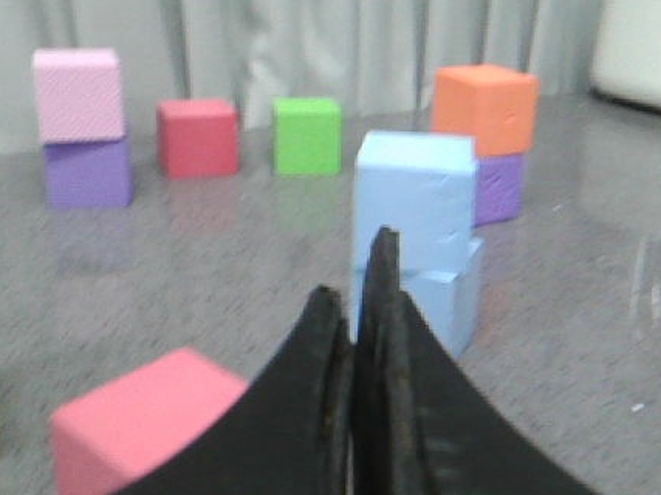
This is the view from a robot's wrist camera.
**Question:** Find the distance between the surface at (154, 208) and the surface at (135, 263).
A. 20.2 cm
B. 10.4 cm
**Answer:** B

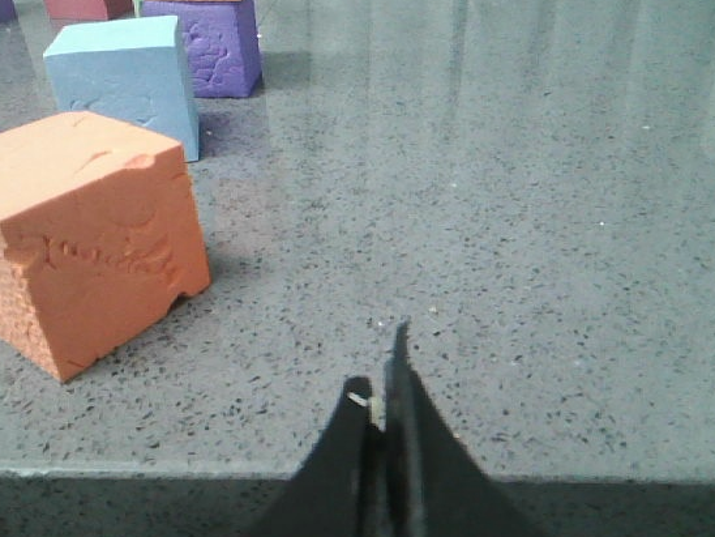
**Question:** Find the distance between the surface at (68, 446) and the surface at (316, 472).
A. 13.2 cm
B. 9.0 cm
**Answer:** A

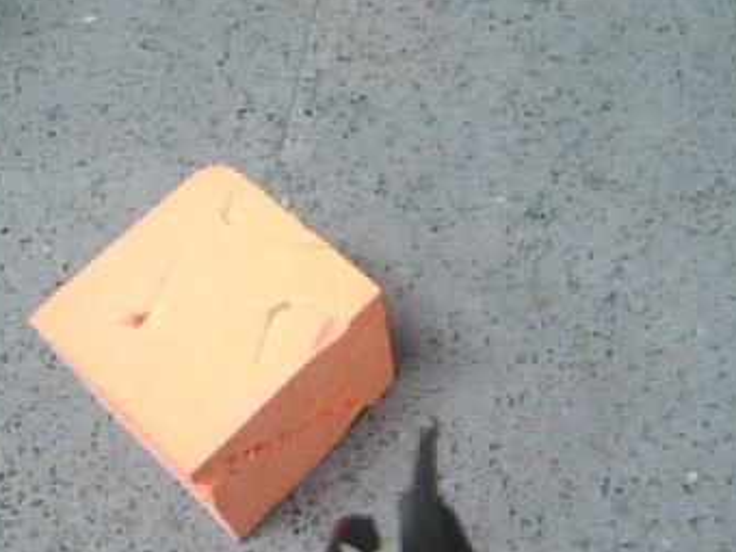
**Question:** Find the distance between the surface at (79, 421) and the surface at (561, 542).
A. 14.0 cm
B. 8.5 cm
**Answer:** A

